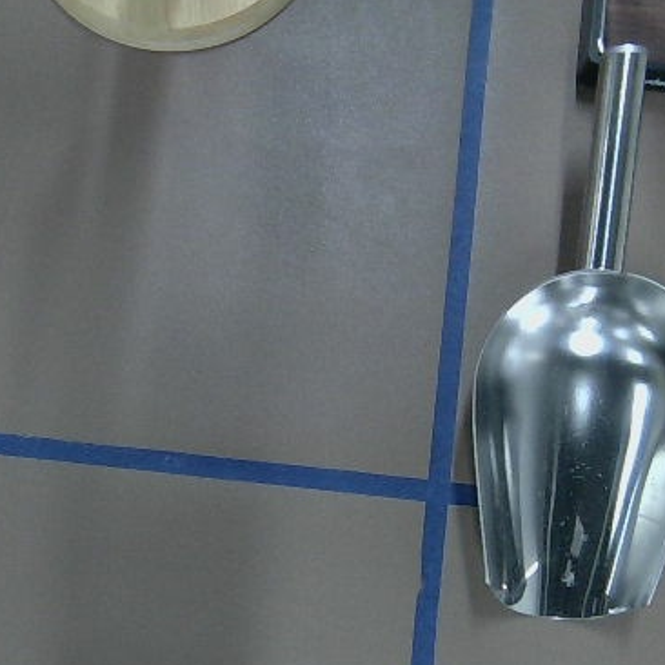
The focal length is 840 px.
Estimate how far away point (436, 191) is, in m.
0.40
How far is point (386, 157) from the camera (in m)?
0.40
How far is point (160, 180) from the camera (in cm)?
40.2
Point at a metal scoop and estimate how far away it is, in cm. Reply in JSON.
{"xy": [596, 369], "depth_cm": 34.0}
